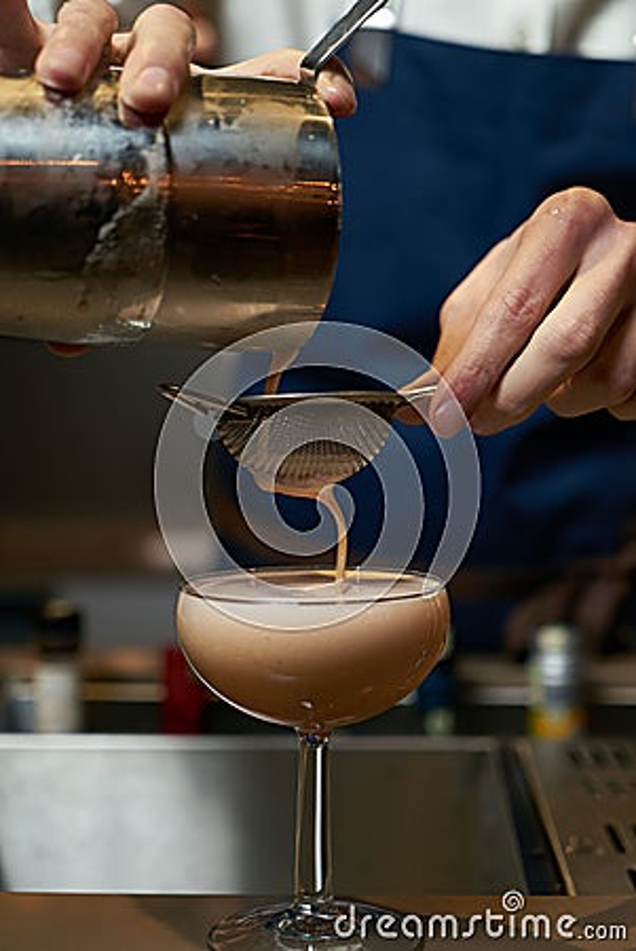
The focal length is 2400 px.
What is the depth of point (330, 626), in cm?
88.7
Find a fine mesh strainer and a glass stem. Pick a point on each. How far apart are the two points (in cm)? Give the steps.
Fine mesh strainer: pixel (303, 432), depth: about 86.3 cm
Glass stem: pixel (313, 823), depth: about 88.1 cm
Difference in the image plane: about 14.3 cm
Depth difference = 88.1 - 86.3 = 1.8 cm
Total distance = sqrt(difference in the image plane^2 + depth difference^2) = sqrt(14.3^2 + 1.8^2) = 14.4 cm
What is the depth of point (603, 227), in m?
0.971
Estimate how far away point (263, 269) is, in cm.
84.1
